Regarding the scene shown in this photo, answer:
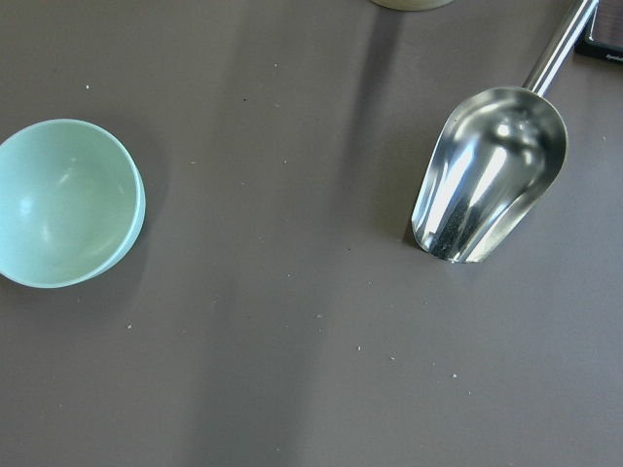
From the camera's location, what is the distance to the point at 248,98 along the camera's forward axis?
1.291 feet

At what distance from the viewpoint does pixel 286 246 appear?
0.381 m

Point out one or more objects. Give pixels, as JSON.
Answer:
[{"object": "metal scoop", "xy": [490, 175]}]

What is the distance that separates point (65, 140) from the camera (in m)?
0.376

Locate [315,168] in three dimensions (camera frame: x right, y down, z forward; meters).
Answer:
(0.003, -0.054, 0.387)

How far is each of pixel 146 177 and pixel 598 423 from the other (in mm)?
427

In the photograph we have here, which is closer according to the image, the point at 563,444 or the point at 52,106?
the point at 563,444

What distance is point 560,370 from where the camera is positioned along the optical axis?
0.367m

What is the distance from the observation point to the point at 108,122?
39.5cm

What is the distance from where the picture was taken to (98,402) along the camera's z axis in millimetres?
373

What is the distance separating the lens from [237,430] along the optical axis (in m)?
0.369

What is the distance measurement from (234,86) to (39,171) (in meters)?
0.182

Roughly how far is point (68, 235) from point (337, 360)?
249 mm

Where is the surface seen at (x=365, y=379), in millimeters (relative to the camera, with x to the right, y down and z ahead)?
(43, 122, 370)

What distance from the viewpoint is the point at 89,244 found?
0.379 meters

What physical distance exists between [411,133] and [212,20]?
0.203 m

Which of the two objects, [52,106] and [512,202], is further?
[52,106]

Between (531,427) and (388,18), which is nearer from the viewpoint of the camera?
(531,427)
